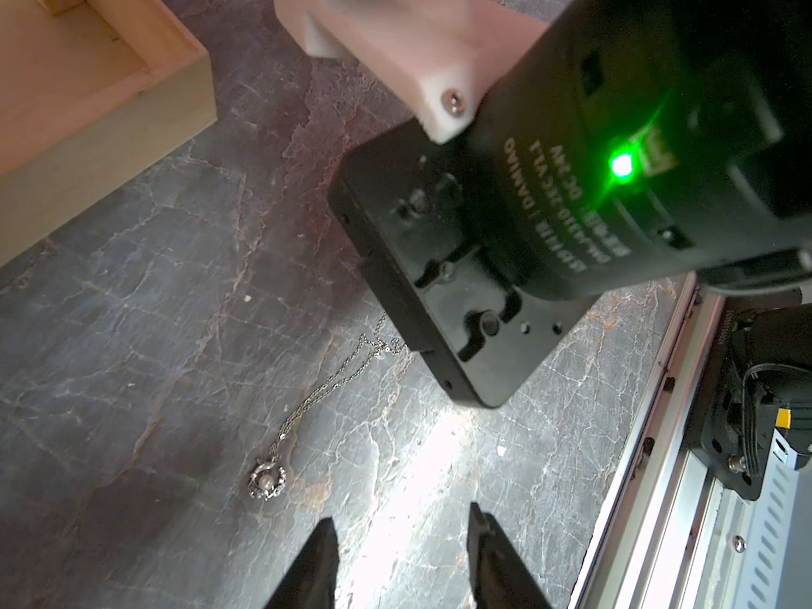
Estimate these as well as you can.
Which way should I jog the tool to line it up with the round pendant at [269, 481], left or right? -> left
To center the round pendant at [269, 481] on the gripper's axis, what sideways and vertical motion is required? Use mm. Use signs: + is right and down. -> (-58, 38)
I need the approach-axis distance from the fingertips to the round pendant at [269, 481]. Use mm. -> 50
